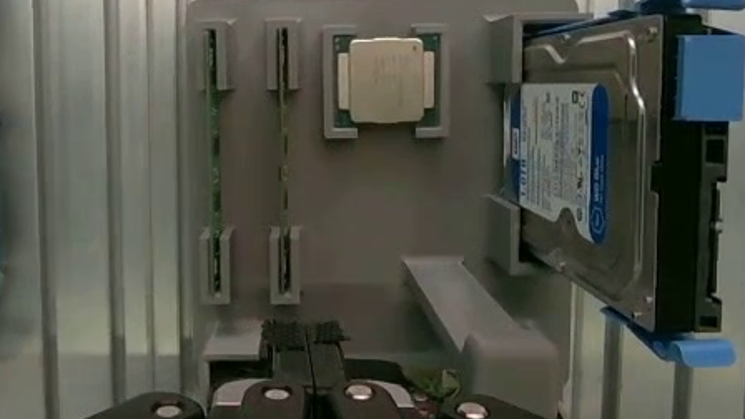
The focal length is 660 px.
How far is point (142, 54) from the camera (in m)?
0.36
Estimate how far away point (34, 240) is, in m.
0.37
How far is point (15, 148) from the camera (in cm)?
36.2
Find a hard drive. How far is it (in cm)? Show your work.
Position in the image: (616, 168)
Opposite edges: (616, 19), (616, 310)
Apparent size = 310 − 19 = 291 px
True size ≈ 10.1 cm
Depth = focal length × true size / apparent size = 660 × 10.1 / 291 = 22.9 cm
